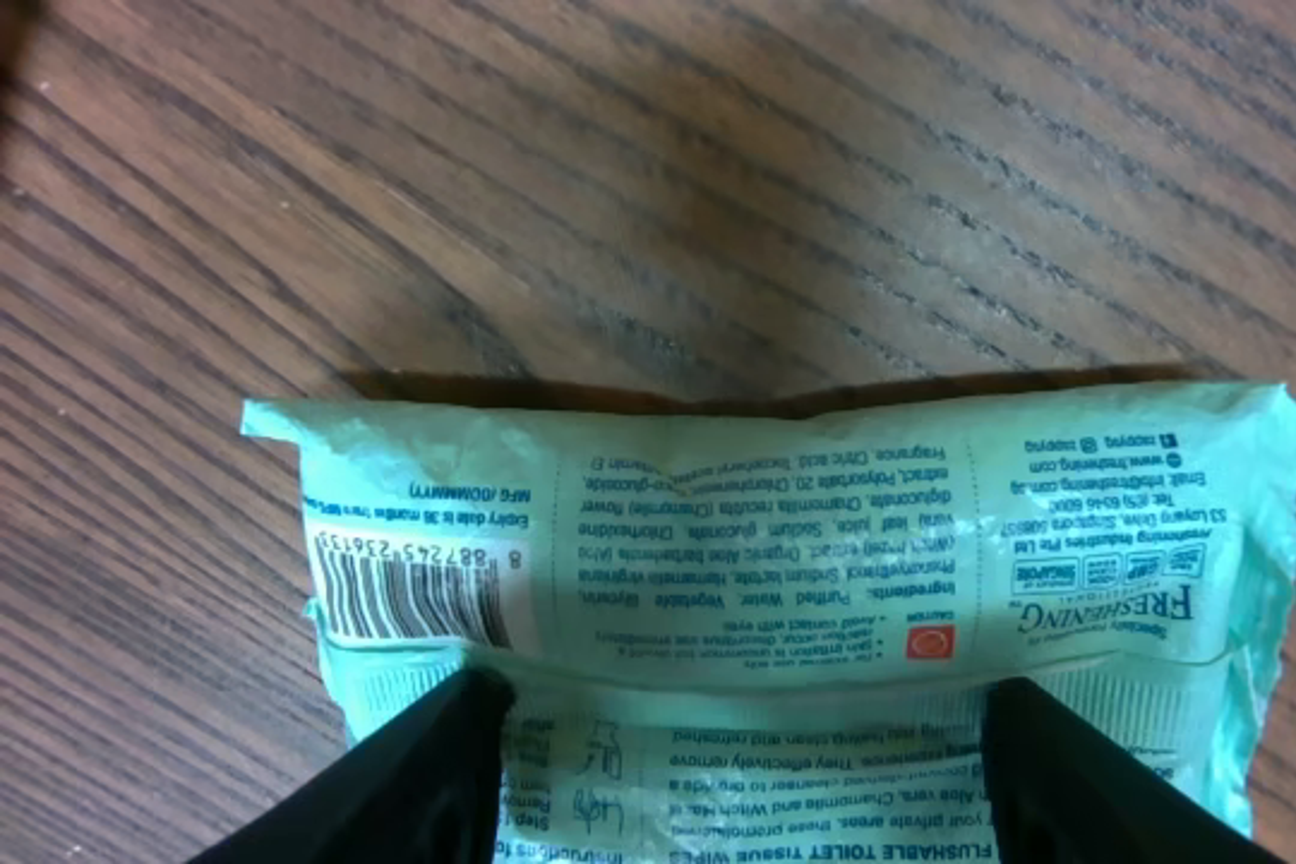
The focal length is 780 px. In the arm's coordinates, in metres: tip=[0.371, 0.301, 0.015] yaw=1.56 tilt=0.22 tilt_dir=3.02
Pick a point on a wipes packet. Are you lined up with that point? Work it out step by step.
Wipes packet: pixel (793, 514)
Where the gripper would land: (759, 714)
Gap right in the picture ≈ 0.004 m
Gap up in the picture ≈ 0.028 m
Picture right, in the arm's axes = (cos(yaw), sin(yaw)) = (cos(1.56), sin(1.56)) = (0.011, 1.000)
Picture up, in the arm's axes = (-sin(yaw), cos(yaw)) = (-1.000, 0.011)
Move = gap right × picture right + gap up × picture up = 0.004 × (0.011, 1.000) + 0.028 × (-1.000, 0.011) = (-0.028, 0.004) m
Target = tip + move = (0.371, 0.301) + (-0.028, 0.004) = (0.343, 0.305) m
Length of the move = √((-0.028)² + 0.004²) = 0.028 m
Lined up (within 0.02 m)? 0.028 ≥ 0.02, so no
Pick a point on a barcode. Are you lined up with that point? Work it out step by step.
Barcode: pixel (363, 610)
Where the gripper would land: (759, 714)
Gap right in the picture ≈ -0.044 m
Gap up in the picture ≈ 0.016 m
Picture right, in the arm's axes = (cos(yaw), sin(yaw)) = (cos(1.56), sin(1.56)) = (0.011, 1.000)
Picture up, in the arm's axes = (-sin(yaw), cos(yaw)) = (-1.000, 0.011)
Move = gap right × picture right + gap up × picture up = -0.044 × (0.011, 1.000) + 0.016 × (-1.000, 0.011) = (-0.016, -0.044) m
Target = tip + move = (0.371, 0.301) + (-0.016, -0.044) = (0.355, 0.257) m
Length of the move = √((-0.016)² + (-0.044)²) = 0.047 m
Lined up (within 0.02 m)? 0.047 ≥ 0.02, so no
